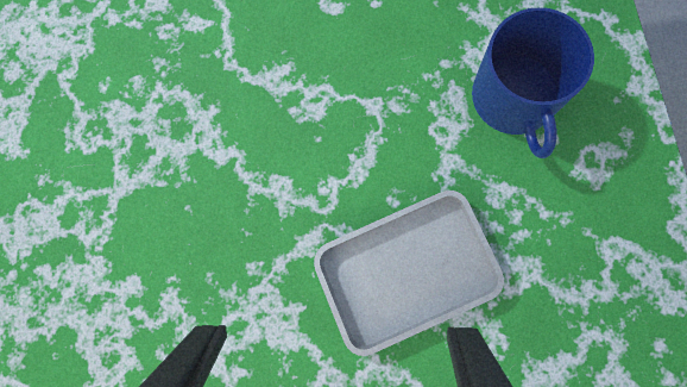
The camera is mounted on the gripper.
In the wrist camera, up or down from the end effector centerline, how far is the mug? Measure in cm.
up 3.5
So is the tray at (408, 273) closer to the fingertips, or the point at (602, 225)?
tray
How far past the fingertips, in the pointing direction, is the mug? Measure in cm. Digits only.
37.2
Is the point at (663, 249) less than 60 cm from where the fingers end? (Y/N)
Y
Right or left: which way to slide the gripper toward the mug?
right
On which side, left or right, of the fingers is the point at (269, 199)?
left
